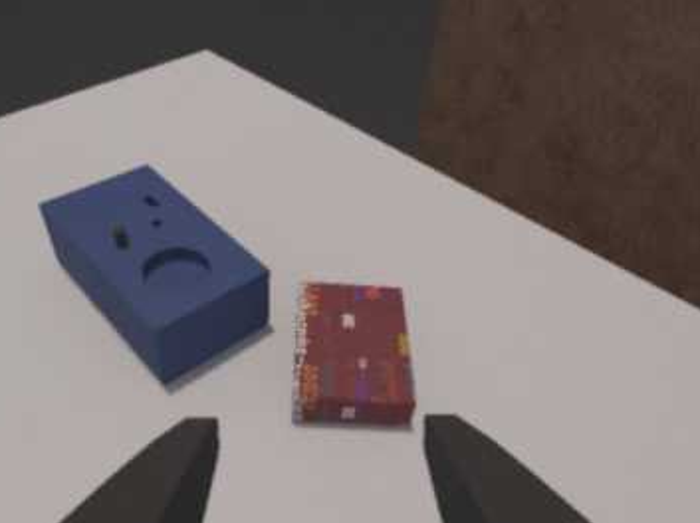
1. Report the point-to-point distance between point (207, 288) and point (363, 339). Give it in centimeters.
6.4cm.
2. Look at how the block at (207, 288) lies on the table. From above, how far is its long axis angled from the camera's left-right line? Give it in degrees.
45 deg.
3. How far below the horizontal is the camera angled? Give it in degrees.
42 deg.
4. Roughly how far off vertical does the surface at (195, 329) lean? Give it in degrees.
0 deg.
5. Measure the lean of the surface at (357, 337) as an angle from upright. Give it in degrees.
90 deg.
